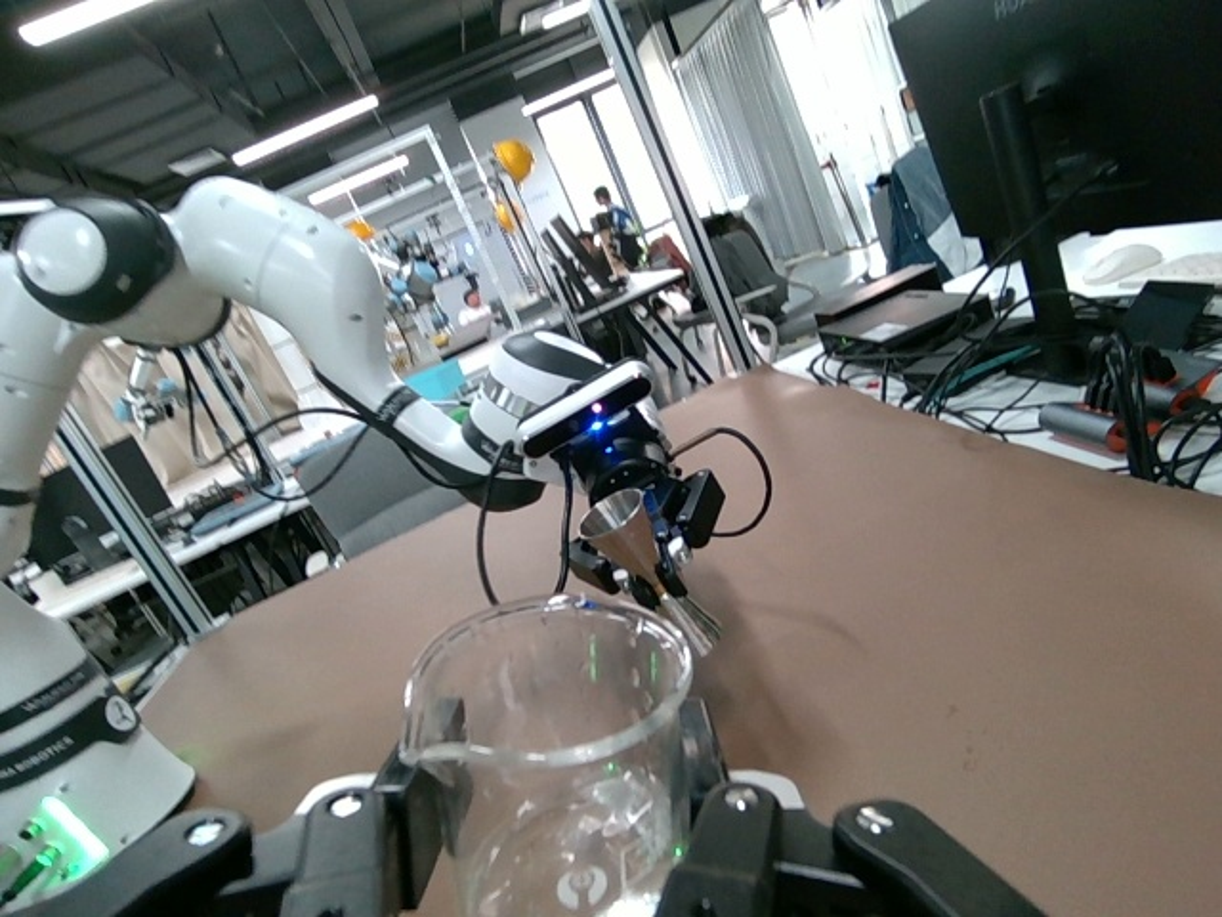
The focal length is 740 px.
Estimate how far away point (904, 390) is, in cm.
103.0
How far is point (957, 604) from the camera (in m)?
0.560
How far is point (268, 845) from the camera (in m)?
0.113
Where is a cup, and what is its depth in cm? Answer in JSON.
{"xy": [545, 702], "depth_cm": 16.1}
